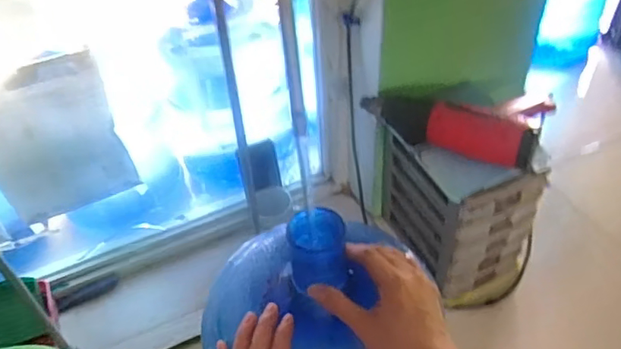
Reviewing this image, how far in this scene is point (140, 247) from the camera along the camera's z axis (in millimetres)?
1051

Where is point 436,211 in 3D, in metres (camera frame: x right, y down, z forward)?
(0.200, 0.058, 0.866)

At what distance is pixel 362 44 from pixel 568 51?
0.855 m

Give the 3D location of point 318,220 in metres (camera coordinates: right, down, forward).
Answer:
(0.007, 0.041, 0.492)

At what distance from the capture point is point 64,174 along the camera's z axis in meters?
0.897

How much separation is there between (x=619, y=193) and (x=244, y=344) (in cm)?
104.2

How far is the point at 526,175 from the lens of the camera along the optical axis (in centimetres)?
78.8

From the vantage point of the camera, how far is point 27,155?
843 mm

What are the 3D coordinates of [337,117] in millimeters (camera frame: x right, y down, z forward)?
(50, -106, 1025)

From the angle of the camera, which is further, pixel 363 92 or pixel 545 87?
pixel 545 87

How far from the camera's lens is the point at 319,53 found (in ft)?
3.129

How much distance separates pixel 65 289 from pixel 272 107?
0.522 m

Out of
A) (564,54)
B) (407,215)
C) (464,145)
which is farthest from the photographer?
(564,54)

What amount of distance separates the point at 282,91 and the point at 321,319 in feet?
2.011

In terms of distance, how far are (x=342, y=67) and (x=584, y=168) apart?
728 millimetres

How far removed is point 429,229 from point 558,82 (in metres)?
0.844

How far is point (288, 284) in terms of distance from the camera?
0.550 m

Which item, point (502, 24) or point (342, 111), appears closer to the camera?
point (502, 24)

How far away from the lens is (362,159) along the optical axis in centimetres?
99.1

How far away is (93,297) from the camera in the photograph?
1028 millimetres

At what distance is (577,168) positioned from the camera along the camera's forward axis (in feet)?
4.375

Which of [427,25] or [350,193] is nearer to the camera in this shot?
[427,25]

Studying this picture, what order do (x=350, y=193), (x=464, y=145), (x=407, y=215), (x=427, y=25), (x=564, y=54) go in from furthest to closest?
(x=564, y=54)
(x=350, y=193)
(x=407, y=215)
(x=427, y=25)
(x=464, y=145)
